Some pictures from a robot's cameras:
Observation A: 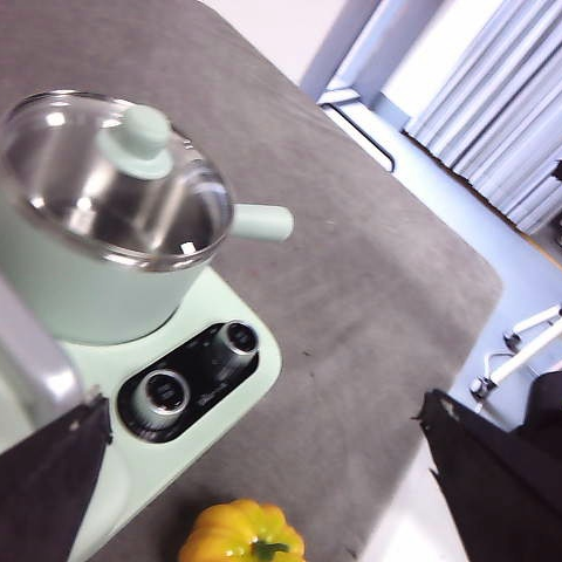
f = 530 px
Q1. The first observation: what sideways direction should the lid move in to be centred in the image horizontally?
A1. right

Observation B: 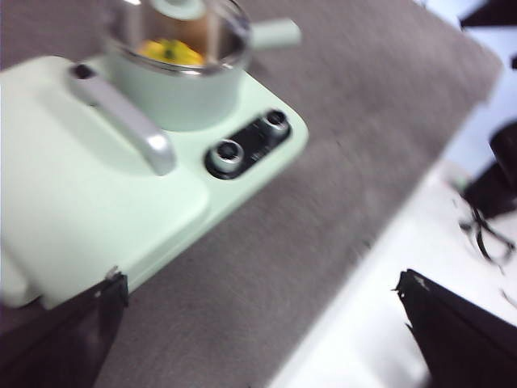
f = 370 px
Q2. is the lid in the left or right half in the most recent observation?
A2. left

